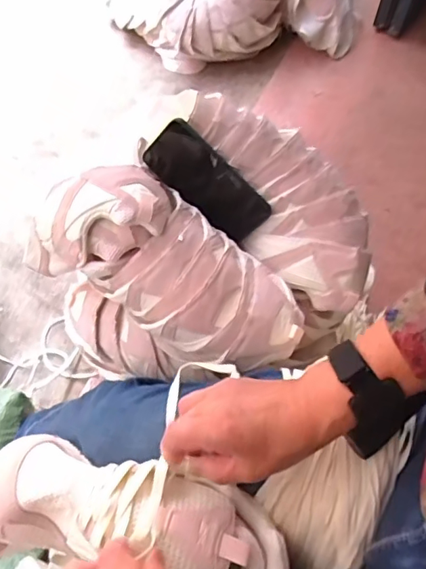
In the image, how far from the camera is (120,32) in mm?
1459

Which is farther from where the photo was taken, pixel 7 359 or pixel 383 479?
pixel 7 359

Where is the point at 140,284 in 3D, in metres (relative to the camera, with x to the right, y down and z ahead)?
(-0.080, -0.001, 0.574)

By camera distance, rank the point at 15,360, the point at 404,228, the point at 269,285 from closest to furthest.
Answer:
the point at 269,285 → the point at 15,360 → the point at 404,228

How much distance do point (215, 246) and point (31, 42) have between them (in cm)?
131.3

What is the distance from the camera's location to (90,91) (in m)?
1.360

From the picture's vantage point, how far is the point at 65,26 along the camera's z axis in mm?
1511

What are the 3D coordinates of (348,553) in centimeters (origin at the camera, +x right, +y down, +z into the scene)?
(10.4, 20.5, 42.0)

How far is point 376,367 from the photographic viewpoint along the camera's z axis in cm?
35.6

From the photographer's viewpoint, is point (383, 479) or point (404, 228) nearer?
point (383, 479)

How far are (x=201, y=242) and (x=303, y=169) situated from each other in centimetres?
17.9

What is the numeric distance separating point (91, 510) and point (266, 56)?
128.6cm

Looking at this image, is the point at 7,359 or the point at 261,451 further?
the point at 7,359

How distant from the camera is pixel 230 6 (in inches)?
47.50

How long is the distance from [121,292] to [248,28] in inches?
37.50

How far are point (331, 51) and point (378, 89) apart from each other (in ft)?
0.628

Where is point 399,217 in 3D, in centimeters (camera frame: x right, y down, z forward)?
(40.8, -14.9, 111.9)

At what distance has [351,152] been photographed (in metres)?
1.241

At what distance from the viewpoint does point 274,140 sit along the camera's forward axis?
25.97 inches

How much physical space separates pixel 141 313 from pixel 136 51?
1.113 metres

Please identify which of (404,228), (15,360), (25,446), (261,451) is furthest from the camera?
(404,228)

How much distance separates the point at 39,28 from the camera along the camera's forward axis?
5.090 ft

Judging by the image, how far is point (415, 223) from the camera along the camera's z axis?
3.664 feet
